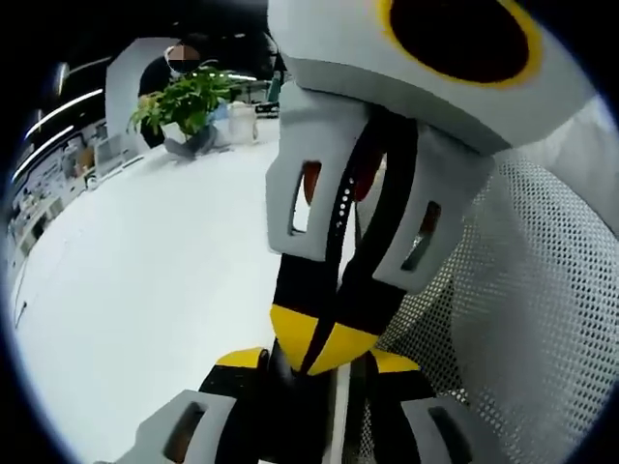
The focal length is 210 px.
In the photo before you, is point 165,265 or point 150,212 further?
point 150,212

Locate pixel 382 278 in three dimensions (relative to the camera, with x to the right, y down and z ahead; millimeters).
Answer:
(24, 11, 76)

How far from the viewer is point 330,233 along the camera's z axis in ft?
0.236

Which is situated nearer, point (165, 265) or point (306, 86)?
point (306, 86)

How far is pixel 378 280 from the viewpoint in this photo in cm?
7.7

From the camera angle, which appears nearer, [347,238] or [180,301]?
[180,301]

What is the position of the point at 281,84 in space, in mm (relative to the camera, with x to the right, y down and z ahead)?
(-323, -1389, 1262)

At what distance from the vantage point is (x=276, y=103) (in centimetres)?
136.6

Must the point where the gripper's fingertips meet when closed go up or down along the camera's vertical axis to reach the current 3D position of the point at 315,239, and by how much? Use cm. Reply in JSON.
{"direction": "up", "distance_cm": 5.5}

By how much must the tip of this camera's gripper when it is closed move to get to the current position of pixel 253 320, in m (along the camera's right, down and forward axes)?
(-0.048, 0.002, 0.020)

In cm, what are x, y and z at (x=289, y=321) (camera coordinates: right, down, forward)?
(-1.4, 3.1, 8.6)

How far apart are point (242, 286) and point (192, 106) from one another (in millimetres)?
606

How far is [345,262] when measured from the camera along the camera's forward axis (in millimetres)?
197

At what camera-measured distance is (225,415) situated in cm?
4.5

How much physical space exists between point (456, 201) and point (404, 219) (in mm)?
22

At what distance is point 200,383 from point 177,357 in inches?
1.14

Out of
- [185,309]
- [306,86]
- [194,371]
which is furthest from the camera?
[185,309]

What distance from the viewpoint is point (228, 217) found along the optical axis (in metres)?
0.245

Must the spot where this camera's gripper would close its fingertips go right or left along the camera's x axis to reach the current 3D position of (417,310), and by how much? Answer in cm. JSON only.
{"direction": "right", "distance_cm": 8.5}

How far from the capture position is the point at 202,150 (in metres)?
0.485

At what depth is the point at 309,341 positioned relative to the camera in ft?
0.290

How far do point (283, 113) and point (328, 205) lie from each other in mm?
37

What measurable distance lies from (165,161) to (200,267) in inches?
22.90

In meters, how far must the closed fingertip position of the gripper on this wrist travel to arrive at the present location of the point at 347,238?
0.125

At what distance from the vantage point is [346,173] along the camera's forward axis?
65 millimetres

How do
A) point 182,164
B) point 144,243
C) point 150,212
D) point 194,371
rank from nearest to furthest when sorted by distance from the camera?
point 194,371 < point 144,243 < point 150,212 < point 182,164

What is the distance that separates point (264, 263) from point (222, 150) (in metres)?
0.515
